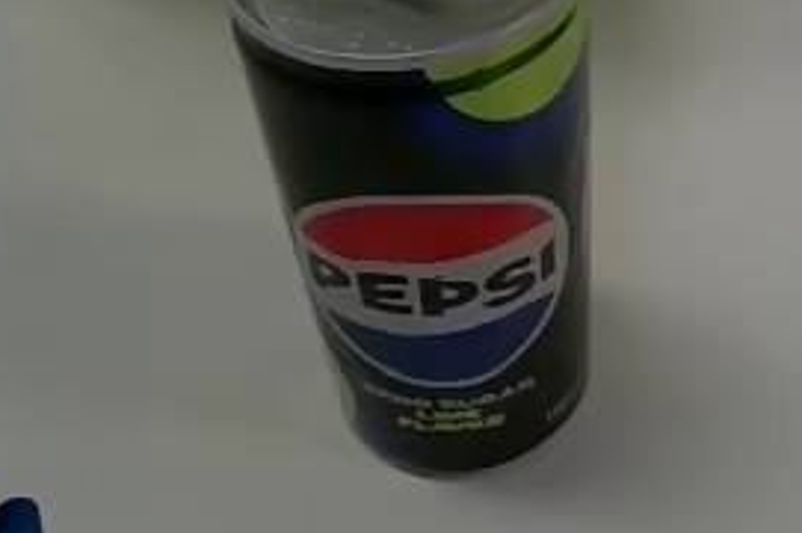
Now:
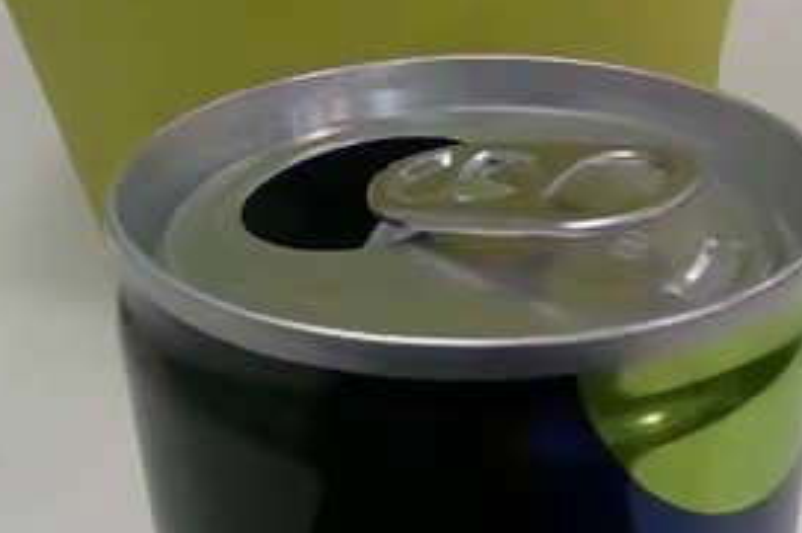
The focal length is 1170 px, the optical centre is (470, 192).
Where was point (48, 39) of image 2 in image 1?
out of view
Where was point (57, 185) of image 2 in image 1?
out of view
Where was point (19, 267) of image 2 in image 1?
out of view
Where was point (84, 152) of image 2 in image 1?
out of view
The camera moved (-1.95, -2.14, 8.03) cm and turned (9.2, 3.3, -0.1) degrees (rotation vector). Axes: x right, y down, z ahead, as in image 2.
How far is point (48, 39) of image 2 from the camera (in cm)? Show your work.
Match in image 1: out of view, so can't triangulate
Depth by eye ≈ 22.2 cm
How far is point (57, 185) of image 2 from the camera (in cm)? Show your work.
Match in image 1: out of view, so can't triangulate
Depth by eye ≈ 28.2 cm
